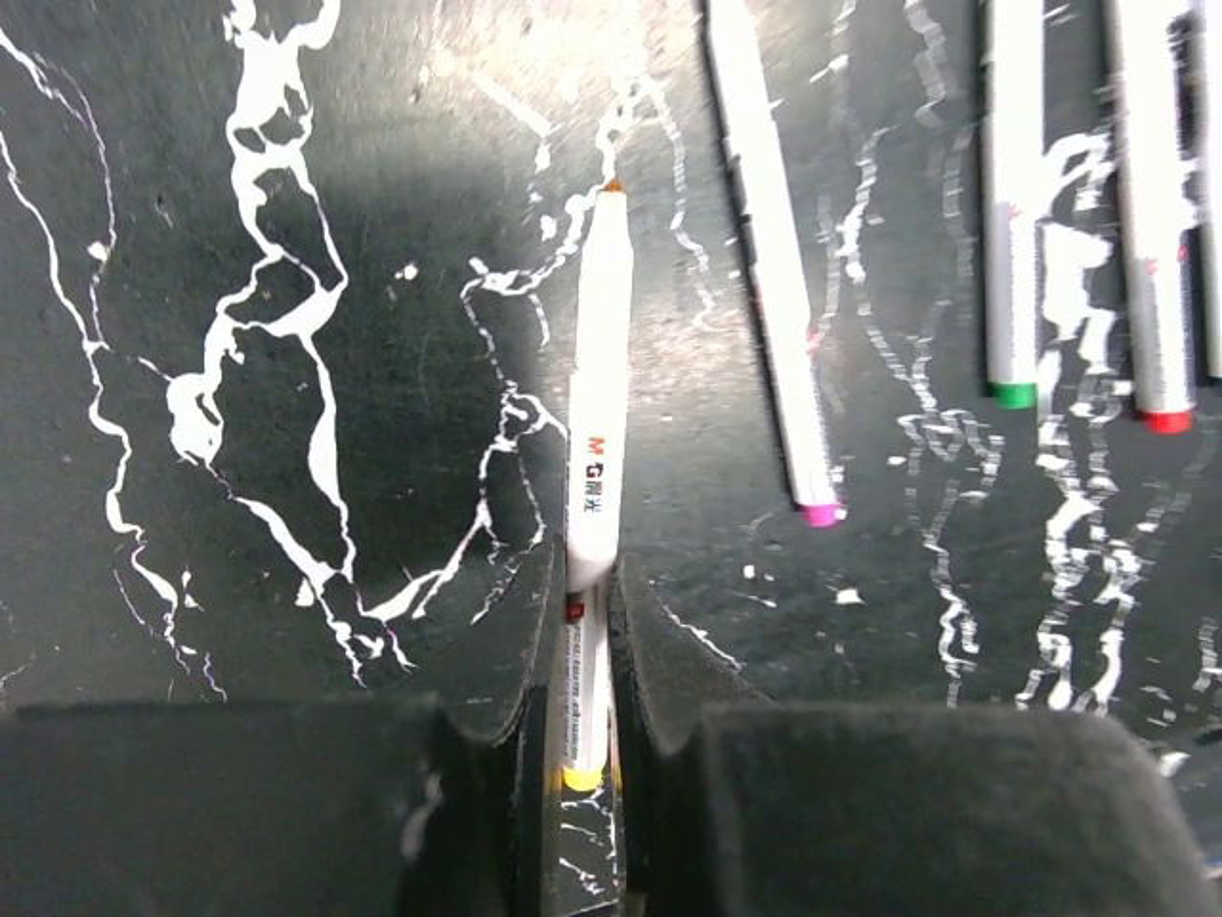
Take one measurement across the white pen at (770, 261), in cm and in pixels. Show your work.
True span ≈ 1.2 cm
Edges: (749, 266), (801, 256)
Apparent span = √((801 - 749)² + (266 - 256)²) = 53 px
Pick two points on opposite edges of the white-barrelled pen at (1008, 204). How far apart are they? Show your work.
True span ≈ 1.0 cm
Edges: (986, 204), (1033, 204)
Apparent span = 1033 - 986 = 47 px
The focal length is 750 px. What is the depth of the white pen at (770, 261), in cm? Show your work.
Distance from the camera = focal length × true span / apparent span = 750 × 1.2 / 53 = 17.0 cm
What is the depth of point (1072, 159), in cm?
18.5
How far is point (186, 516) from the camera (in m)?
0.17
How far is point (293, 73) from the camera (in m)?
0.14
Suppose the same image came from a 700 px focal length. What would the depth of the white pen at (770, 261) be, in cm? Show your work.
Distance from the camera = focal length × true span / apparent span = 700 × 1.2 / 53 = 15.8 cm
